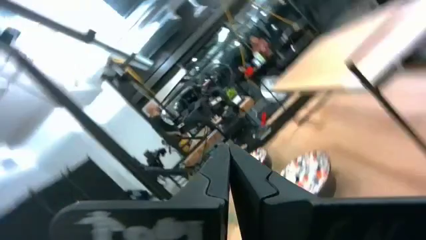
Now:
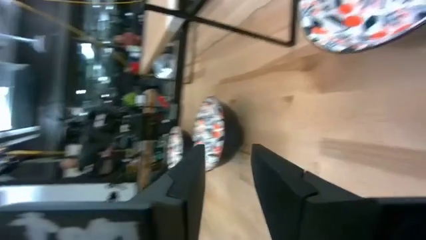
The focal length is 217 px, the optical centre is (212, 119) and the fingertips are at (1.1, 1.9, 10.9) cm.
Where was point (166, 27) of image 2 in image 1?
[340, 81]
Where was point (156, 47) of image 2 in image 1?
[309, 86]
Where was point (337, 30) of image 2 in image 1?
out of view
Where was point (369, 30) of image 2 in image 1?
out of view
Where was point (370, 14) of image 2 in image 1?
out of view
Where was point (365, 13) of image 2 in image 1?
out of view
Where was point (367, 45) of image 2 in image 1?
out of view
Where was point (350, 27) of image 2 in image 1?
out of view
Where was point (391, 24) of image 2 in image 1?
out of view
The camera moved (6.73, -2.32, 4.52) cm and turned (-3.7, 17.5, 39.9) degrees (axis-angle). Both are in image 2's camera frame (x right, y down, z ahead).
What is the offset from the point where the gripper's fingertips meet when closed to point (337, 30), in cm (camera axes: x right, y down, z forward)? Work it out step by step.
In image 1: out of view, so can't triangulate
Depth by eye ≈ 17.1 cm
Right of the camera ≈ 10.0 cm
Down from the camera ≈ -7.1 cm
Offset = (right, down, depth) − fingertips = (10.0, -7.1, 17.1) − (1.1, 1.9, 10.9) = (8.9, -9.0, 6.2) cm
Between the fingers? no
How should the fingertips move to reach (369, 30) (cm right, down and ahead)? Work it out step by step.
In image 1: out of view, so can't triangulate
Depth by eye ≈ 16.2 cm
Right of the camera ≈ 12.0 cm
Down from the camera ≈ -6.8 cm
Offset = (right, down, depth) − fingertips = (12.0, -6.8, 16.2) − (1.1, 1.9, 10.9) = (10.9, -8.7, 5.3) cm
Between the fingers? no
